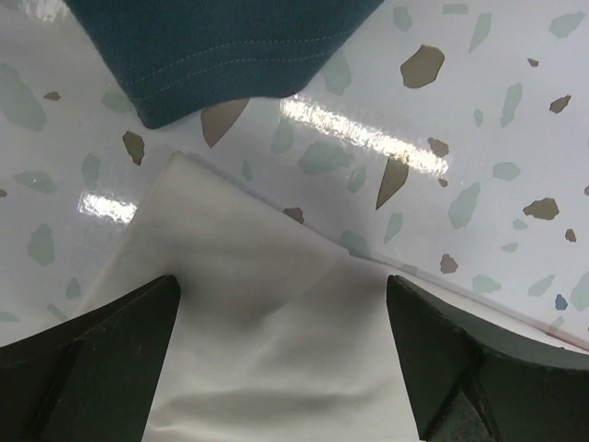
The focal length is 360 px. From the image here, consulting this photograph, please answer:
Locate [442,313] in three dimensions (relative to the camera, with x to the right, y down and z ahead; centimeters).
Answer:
(4.1, 2.5, 9.8)

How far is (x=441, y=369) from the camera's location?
93mm

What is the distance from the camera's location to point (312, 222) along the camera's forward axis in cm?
15.4

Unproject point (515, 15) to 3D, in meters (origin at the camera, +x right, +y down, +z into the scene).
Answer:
(0.088, -0.082, 0.141)

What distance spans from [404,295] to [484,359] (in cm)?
5.2

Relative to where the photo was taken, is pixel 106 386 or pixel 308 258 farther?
pixel 308 258

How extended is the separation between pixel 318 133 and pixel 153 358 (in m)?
0.102

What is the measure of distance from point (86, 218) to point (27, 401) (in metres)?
0.088

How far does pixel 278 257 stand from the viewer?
0.153 m

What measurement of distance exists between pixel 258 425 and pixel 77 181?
13.4 centimetres

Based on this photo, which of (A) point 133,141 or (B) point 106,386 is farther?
(A) point 133,141

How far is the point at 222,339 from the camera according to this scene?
0.520 feet

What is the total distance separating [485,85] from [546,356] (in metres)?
0.119

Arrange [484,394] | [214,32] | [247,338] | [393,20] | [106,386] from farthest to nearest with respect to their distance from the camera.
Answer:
[247,338]
[393,20]
[214,32]
[106,386]
[484,394]

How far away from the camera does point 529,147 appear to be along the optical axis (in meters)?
0.157

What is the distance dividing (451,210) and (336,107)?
0.070 metres

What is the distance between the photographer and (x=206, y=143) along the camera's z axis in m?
0.139

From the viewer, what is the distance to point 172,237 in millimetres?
146

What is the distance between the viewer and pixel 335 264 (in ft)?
0.518

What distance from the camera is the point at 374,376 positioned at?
17.3 centimetres

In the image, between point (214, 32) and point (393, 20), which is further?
point (393, 20)

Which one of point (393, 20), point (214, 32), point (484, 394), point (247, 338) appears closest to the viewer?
point (484, 394)

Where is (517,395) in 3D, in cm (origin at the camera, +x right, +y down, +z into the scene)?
(3.9, 3.0, 6.1)
